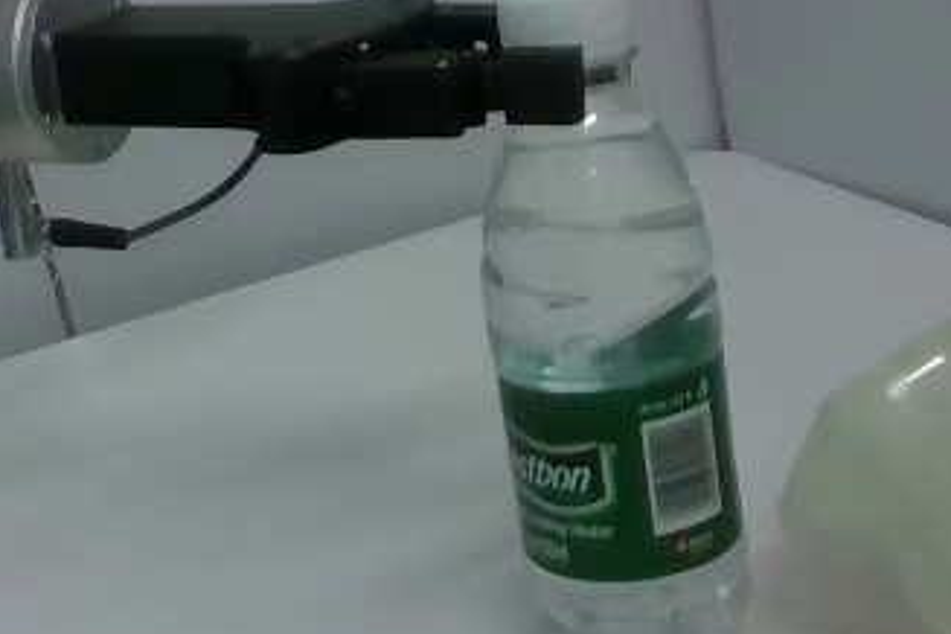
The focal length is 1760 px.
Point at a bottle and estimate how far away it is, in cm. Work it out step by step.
Position in the image: (600, 248)
Endpoints: (494, 348), (719, 318)
Size in the image = sqrt((719 - 494)^2 + (348 - 318)^2) = 227 px
True size: about 5.8 cm
Distance from the camera = focal length * true size / size in the image = 1760 * 5.8 / 227 = 45.0 cm
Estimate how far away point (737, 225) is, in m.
0.814
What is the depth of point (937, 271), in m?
0.717
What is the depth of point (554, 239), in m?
0.438
